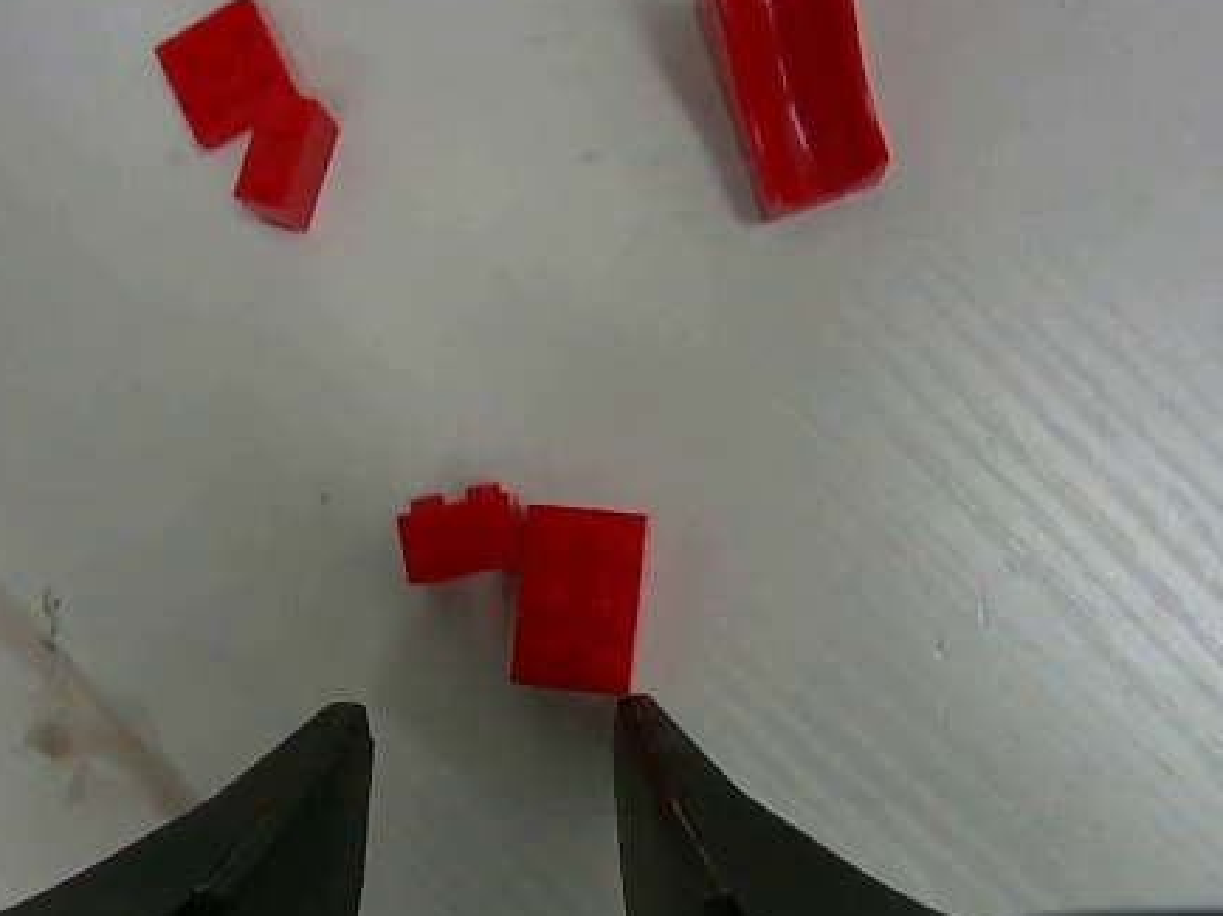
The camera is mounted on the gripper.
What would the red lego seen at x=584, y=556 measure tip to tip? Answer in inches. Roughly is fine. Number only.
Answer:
1
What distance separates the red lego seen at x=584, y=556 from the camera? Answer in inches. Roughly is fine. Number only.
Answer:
6
